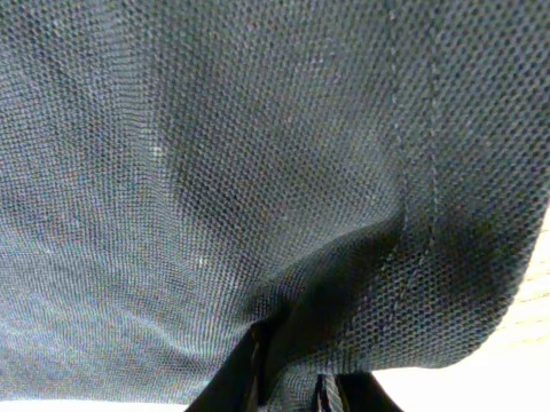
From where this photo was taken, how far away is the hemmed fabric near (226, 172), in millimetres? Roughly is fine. 66 mm
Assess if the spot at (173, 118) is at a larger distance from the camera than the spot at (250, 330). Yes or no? no
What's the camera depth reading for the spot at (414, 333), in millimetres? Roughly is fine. 69 mm
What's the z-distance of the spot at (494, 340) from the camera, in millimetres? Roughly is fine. 87 mm
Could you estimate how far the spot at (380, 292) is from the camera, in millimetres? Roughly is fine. 69 mm
